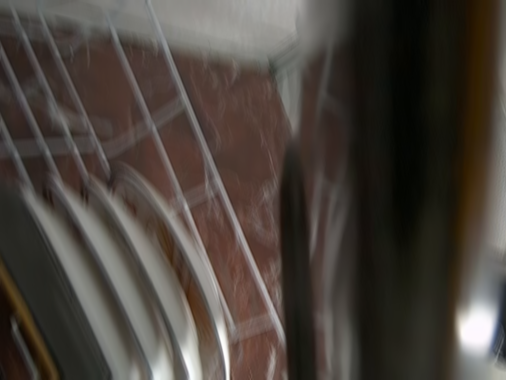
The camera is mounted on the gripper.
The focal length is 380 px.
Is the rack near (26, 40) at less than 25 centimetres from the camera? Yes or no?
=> no
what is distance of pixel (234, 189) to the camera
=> I'd estimate 61.0 centimetres.
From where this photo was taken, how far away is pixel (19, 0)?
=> The camera is 48.3 centimetres from pixel (19, 0).
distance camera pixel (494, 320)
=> Pixel (494, 320) sits about 22.5 centimetres away.
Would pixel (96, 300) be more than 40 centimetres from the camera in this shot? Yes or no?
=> no
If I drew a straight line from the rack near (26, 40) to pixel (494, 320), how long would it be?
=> That's roughly 49.8 centimetres.
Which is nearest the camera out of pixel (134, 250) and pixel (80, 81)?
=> Closer: pixel (134, 250)
